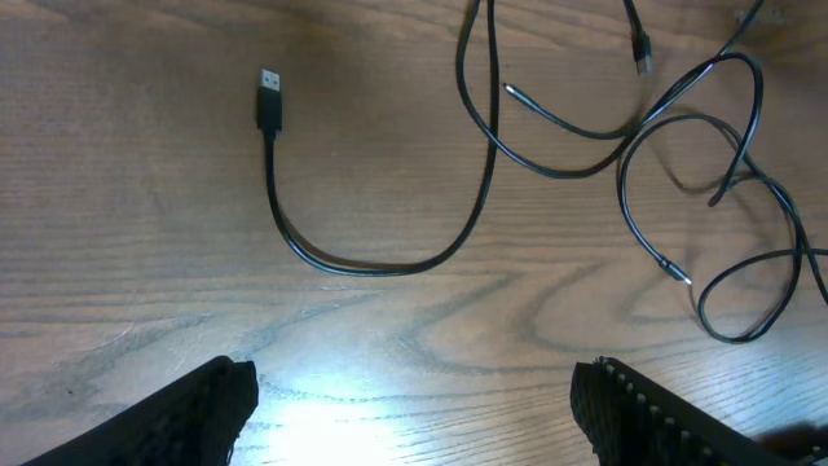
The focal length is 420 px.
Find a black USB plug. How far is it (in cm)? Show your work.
Position in the image: (268, 97)
Opposite edges: (269, 71), (269, 137)
Apparent size = 137 − 71 = 66 px
Actual size ≈ 4.4 cm
Depth = focal length × actual size / apparent size = 420 × 4.4 / 66 = 28.0 cm
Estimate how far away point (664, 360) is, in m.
0.37
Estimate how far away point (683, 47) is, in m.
0.39
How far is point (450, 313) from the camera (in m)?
0.31
